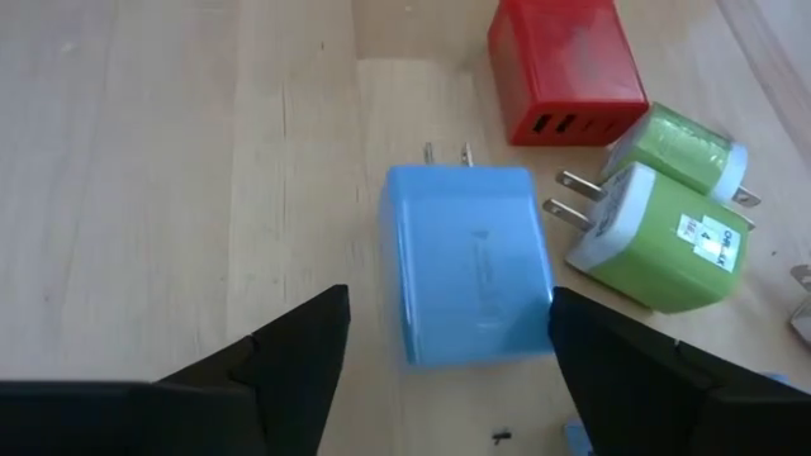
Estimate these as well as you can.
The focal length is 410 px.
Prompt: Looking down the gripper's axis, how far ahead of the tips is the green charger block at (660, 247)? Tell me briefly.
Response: Roughly 1.1 cm.

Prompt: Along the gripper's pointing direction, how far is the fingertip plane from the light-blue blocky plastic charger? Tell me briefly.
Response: 0.5 cm.

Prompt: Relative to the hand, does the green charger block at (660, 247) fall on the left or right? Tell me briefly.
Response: Right.

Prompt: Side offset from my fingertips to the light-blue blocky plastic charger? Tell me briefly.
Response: 0.4 cm to the right, more or less.

